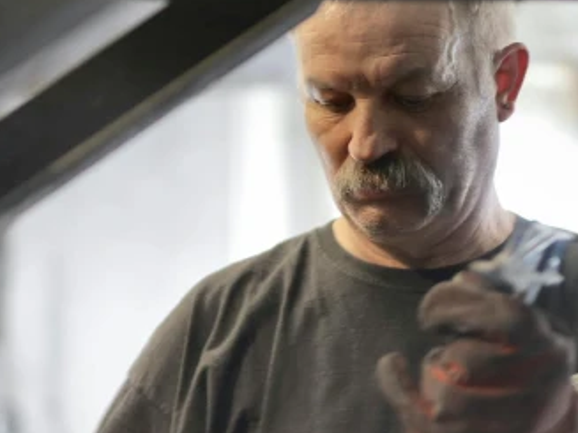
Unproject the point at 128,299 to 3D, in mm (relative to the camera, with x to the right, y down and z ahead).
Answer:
(-242, 126, 2187)

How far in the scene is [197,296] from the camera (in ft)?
4.18

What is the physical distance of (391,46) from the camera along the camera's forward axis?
3.83 feet

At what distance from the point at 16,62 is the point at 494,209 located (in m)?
0.79

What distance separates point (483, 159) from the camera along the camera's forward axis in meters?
1.24

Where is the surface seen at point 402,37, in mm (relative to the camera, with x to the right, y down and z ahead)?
(92, -144, 1168)

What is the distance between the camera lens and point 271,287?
1.26 meters

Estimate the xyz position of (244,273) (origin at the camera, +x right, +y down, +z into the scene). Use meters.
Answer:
(-0.04, 0.05, 1.28)

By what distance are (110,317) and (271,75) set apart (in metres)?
0.50

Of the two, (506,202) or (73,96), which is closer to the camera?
(73,96)

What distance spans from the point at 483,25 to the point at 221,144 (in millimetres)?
1172

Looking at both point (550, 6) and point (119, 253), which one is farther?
point (119, 253)

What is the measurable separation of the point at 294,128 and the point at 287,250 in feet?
3.37

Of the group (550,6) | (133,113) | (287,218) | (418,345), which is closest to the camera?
(133,113)

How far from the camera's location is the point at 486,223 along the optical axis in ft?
4.08

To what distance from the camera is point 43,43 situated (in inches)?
20.1

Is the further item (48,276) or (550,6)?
(48,276)

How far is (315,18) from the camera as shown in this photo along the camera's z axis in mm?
1194

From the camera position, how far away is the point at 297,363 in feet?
3.99

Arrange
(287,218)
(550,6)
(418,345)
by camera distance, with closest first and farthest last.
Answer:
(418,345) < (550,6) < (287,218)

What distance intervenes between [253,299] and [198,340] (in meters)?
0.06

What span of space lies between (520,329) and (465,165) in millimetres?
268

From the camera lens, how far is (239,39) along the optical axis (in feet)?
2.94
